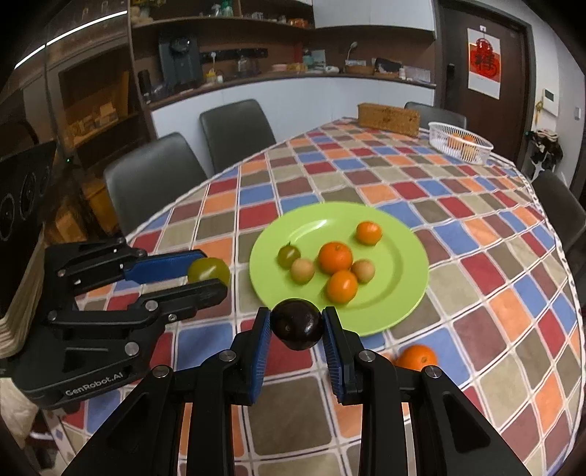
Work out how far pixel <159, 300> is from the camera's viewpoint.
9.9 cm

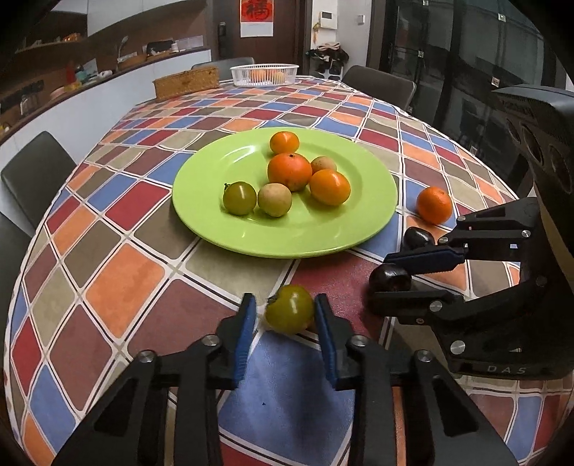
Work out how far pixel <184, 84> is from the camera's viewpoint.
60.1 cm

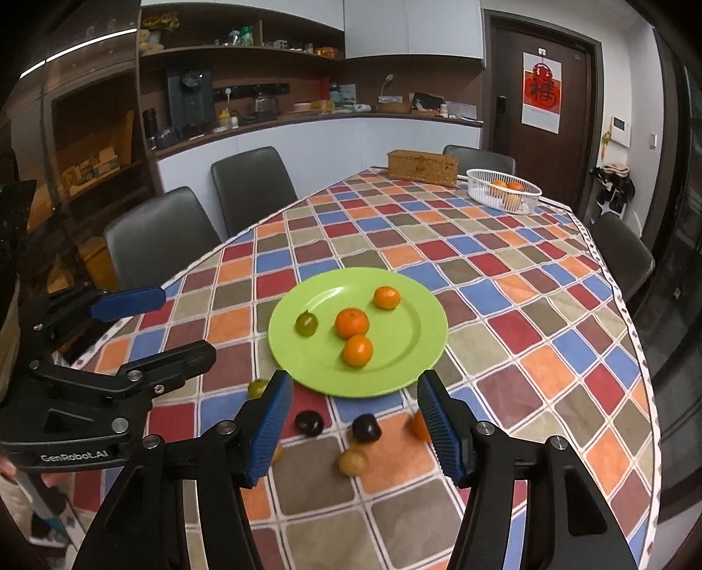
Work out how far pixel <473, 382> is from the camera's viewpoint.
27.5 cm

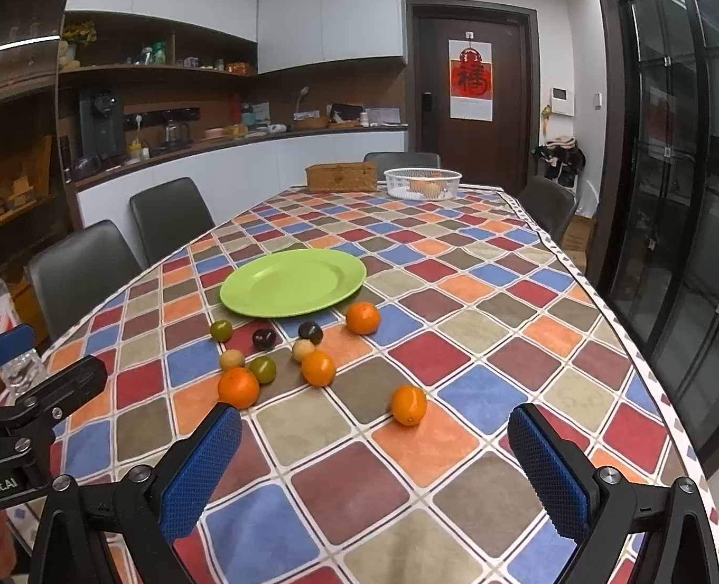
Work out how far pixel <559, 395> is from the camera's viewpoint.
26.4 cm

